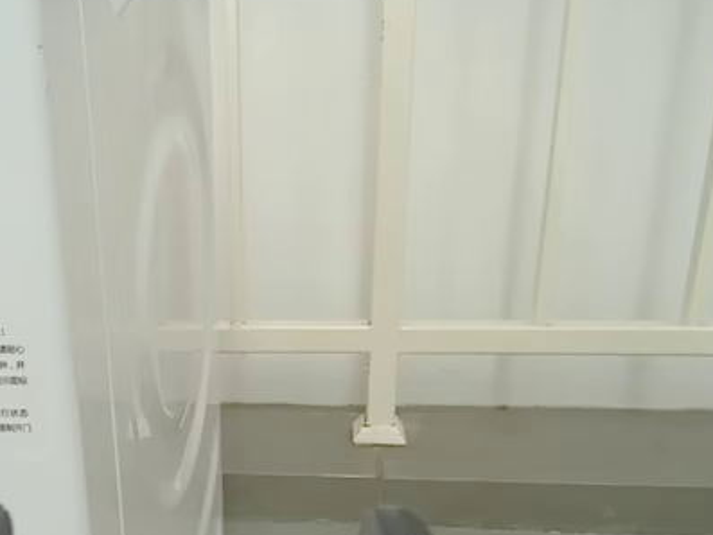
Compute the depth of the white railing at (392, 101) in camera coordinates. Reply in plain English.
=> About 4.1 feet from the camera.
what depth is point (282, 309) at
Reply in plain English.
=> 4.6 feet.
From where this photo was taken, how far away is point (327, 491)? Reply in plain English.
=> Somewhere near 4.0 feet.
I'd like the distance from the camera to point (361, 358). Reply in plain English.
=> That's 4.7 feet.
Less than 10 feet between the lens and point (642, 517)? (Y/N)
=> Y
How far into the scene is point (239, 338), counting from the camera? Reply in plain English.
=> Approximately 4.4 feet.
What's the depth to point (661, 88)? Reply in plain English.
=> It's roughly 4.5 feet from the lens.
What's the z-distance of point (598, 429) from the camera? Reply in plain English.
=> That's 4.6 feet.
